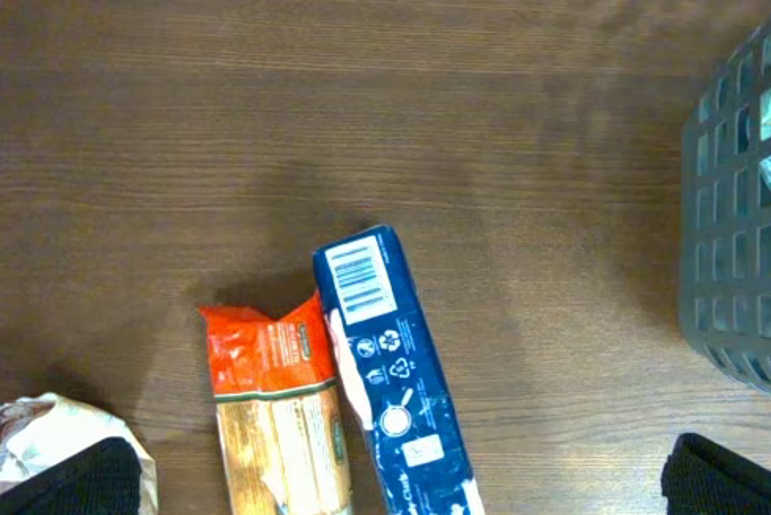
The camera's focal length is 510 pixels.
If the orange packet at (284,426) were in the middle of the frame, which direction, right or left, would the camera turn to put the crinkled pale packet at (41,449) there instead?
left
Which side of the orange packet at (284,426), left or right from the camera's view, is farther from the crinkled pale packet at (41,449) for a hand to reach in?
right
